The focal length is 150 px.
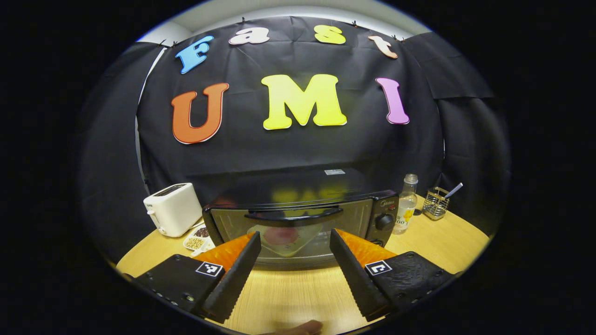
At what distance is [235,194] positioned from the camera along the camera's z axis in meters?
0.260

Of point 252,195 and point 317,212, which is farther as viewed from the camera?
point 252,195

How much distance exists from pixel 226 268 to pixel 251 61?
775 millimetres

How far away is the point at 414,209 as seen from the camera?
0.277 meters

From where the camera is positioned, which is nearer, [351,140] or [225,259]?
[225,259]

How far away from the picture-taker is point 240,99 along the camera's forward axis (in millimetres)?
508

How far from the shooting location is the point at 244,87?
502 mm

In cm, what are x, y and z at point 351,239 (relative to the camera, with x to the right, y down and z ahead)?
(5.0, 7.2, 11.4)

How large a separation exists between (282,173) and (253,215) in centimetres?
36.5

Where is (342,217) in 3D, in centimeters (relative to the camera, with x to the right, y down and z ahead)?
(7.0, 8.2, 20.5)

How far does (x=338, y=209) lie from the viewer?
0.636 feet

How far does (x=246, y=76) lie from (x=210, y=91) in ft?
0.570

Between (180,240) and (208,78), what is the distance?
0.757 meters

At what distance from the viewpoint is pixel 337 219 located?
205 millimetres

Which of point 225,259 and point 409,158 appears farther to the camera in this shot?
point 409,158

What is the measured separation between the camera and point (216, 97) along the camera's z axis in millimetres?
492

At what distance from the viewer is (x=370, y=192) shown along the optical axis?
0.214 meters
